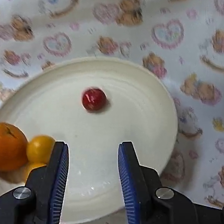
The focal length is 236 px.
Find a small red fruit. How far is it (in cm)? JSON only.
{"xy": [93, 99], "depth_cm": 24.1}
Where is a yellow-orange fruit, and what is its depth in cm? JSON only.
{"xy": [41, 146], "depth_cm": 19.9}
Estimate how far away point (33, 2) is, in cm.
24.3
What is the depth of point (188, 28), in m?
0.230
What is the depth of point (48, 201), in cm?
7.4
